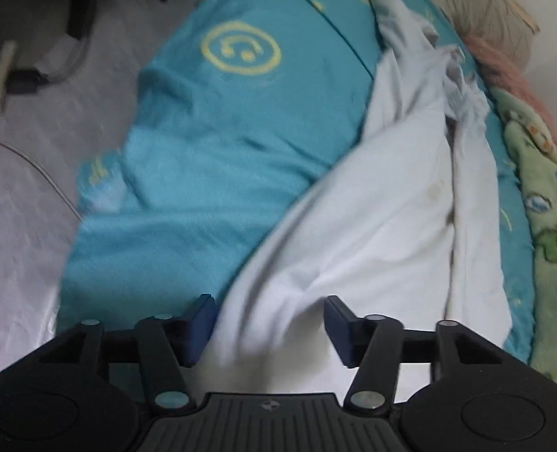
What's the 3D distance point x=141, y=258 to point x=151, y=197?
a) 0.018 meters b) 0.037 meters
b
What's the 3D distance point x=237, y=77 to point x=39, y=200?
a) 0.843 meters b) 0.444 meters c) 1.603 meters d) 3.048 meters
b
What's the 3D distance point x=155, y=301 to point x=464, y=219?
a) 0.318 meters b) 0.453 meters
a
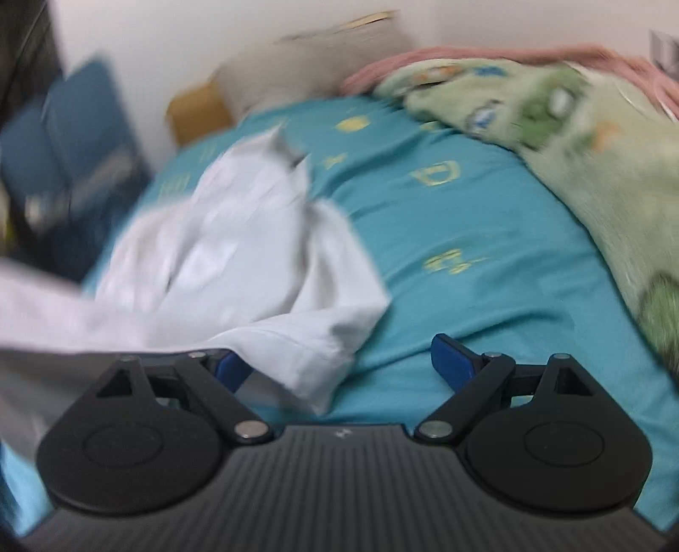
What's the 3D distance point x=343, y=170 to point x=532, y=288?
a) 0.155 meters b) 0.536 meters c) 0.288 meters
c
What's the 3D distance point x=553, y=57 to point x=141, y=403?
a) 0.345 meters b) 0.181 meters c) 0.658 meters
c
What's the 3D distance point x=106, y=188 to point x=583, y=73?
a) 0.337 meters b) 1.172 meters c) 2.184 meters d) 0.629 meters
b
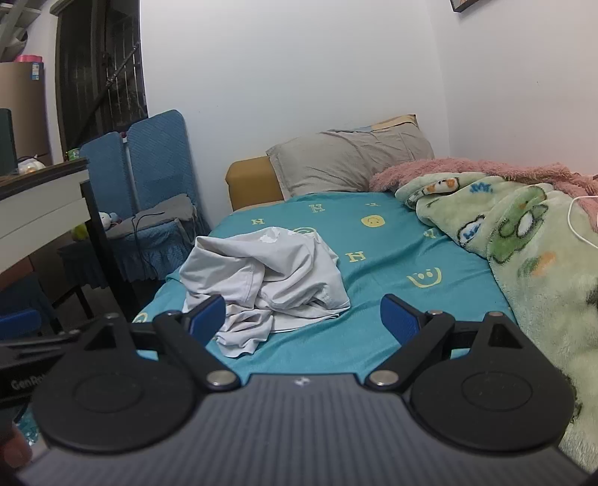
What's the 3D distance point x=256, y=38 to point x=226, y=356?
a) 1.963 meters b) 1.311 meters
b
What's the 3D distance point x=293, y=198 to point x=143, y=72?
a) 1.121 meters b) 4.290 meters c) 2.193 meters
a
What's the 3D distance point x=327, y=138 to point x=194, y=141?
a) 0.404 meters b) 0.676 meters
b
